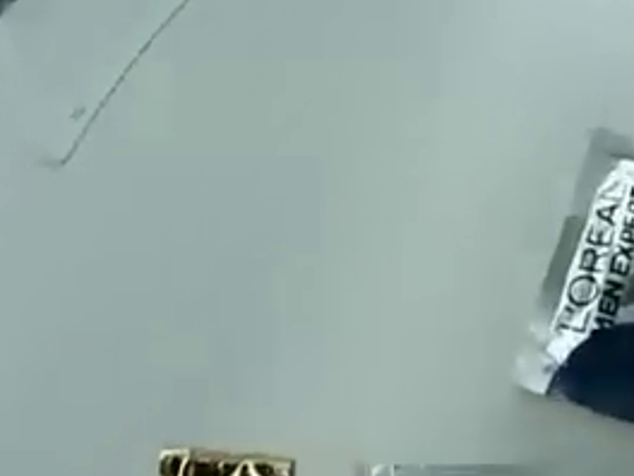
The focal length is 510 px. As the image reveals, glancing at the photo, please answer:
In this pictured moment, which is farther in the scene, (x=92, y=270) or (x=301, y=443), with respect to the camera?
(x=92, y=270)

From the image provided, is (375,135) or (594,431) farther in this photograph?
(375,135)

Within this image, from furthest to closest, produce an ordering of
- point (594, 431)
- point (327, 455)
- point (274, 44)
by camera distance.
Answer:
1. point (274, 44)
2. point (327, 455)
3. point (594, 431)

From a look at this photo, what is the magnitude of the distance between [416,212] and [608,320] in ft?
0.289

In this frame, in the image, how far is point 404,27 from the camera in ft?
0.876

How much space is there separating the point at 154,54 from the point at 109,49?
0.080 m

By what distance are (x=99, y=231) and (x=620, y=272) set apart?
0.270 meters

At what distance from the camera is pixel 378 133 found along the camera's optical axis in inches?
9.20

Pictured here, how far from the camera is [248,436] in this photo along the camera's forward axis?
19.0 centimetres

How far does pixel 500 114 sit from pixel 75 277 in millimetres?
243

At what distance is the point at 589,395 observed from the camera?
0.475ft

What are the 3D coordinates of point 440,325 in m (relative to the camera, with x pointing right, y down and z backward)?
(0.045, 0.032, -0.179)

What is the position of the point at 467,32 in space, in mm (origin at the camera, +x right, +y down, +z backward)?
(71, -112, -249)

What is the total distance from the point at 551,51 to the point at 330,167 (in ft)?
0.402

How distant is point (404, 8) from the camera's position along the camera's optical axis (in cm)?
27.6

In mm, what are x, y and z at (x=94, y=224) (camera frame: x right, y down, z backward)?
(-136, -13, -288)

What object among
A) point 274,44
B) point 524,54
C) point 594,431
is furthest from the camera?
point 274,44

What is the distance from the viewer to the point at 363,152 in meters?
0.231

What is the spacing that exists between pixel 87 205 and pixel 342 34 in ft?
0.595

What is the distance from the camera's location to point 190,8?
1.224 feet

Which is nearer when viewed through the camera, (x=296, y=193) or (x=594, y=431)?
(x=594, y=431)

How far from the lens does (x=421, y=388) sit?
6.76 inches

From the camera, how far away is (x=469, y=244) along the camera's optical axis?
190mm
